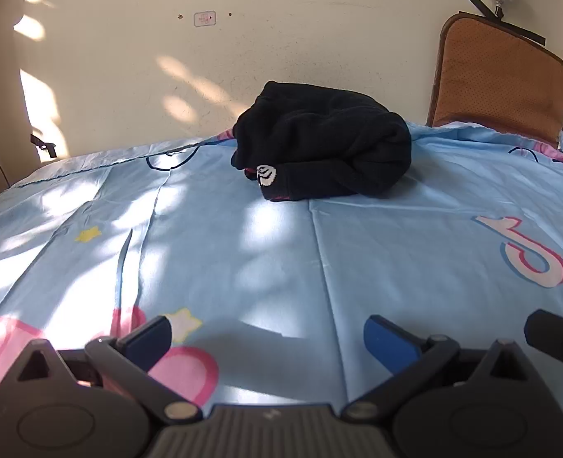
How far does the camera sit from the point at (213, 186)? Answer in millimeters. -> 317 millimeters or so.
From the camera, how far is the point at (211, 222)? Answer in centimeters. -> The depth is 25.6 centimeters.
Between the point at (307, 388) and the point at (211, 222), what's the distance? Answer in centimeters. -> About 16.5 centimeters, straight-line.
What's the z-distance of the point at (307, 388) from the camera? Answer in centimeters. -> The camera is 13.0 centimeters from the point at (307, 388).
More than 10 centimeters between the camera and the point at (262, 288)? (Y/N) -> Y
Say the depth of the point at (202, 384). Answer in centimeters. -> 13.2 centimeters or so.
